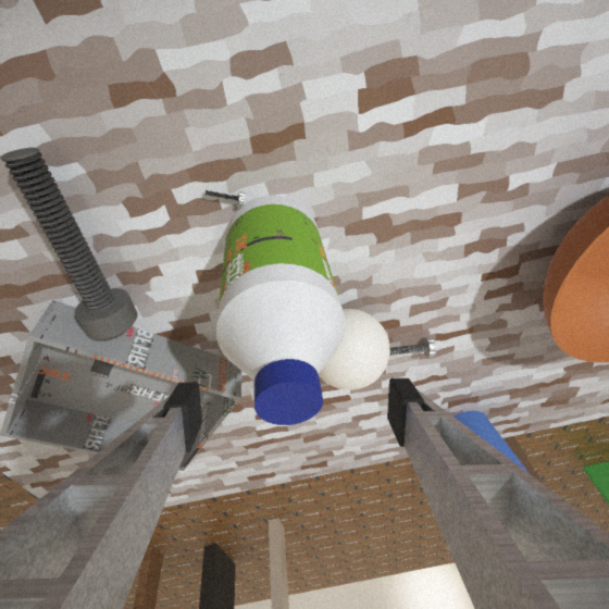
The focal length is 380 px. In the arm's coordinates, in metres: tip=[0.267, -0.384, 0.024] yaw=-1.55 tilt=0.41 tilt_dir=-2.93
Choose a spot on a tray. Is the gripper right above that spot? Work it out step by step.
Tray: at (106, 392)
Going straight down, the gripper lands at: (293, 386)
Gap right in the image ≈ -0.166 m
Gap up in the image ≈ -0.164 m
Image right, in the arm's axes = (cos(yaw), sin(yaw)) = (cos(-1.55), sin(-1.55)) = (0.021, -1.000)
Image up, in the arm's axes = (-sin(yaw), cos(yaw)) = (1.000, 0.021)
Move = gap right · image right + gap up · image up = -0.166 · (0.021, -1.000) + (-0.164) · (1.000, 0.021) = (-0.167, 0.163) m
Target = tip + move = (0.267, -0.384) + (-0.167, 0.163) = (0.100, -0.221) m
Distance to move = √((-0.167)² + 0.163²) = 0.233 m
Lined up (within 0.02 m)? 0.233 ≥ 0.02, so no
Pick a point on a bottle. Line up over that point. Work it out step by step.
Bottle: at (278, 307)
Going straight down, the gripper lands at: (293, 386)
Gap right in the image ≈ -0.004 m
Gap up in the image ≈ 0.014 m
Image right, in the arm's axes = (cos(yaw), sin(yaw)) = (cos(-1.55), sin(-1.55)) = (0.021, -1.000)
Image up, in the arm's axes = (-sin(yaw), cos(yaw)) = (1.000, 0.021)
Move = gap right · image right + gap up · image up = -0.004 · (0.021, -1.000) + 0.014 · (1.000, 0.021) = (0.014, 0.004) m
Target = tip + move = (0.267, -0.384) + (0.014, 0.004) = (0.281, -0.380) m
Distance to move = √(0.014² + 0.004²) = 0.015 m
Lined up to begin with (within 0.02 m)? 0.015 < 0.02, so yes
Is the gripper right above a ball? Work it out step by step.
Ball: at (358, 352)
Going straight down, the gripper lands at: (293, 386)
Gap right in the image ≈ 0.055 m
Gap up in the image ≈ -0.078 m, after correcting for the viewing angle (in raw pixels, the point is above the landing spot)
Image right, in the arm's axes = (cos(yaw), sin(yaw)) = (cos(-1.55), sin(-1.55)) = (0.021, -1.000)
Image up, in the arm's axes = (-sin(yaw), cos(yaw)) = (1.000, 0.021)
Move = gap right · image right + gap up · image up = 0.055 · (0.021, -1.000) + (-0.078) · (1.000, 0.021) = (-0.077, -0.057) m
Target = tip + move = (0.267, -0.384) + (-0.077, -0.057) = (0.190, -0.441) m
Distance to move = √((-0.077)² + (-0.057)²) = 0.096 m
Lined up (within 0.02 m)? 0.096 ≥ 0.02, so no
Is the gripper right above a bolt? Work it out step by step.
Bolt: at (226, 196)
Going straight down, the gripper lands at: (293, 386)
Gap right in the image ≈ -0.031 m
Gap up in the image ≈ 0.025 m
Image right, in the arm's axes = (cos(yaw), sin(yaw)) = (cos(-1.55), sin(-1.55)) = (0.021, -1.000)
Image up, in the arm's axes = (-sin(yaw), cos(yaw)) = (1.000, 0.021)
Move = gap right · image right + gap up · image up = -0.031 · (0.021, -1.000) + 0.025 · (1.000, 0.021) = (0.024, 0.032) m
Target = tip + move = (0.267, -0.384) + (0.024, 0.032) = (0.291, -0.352) m
Distance to move = √(0.024² + 0.032²) = 0.040 m
Lined up (within 0.02 m)? 0.040 ≥ 0.02, so no
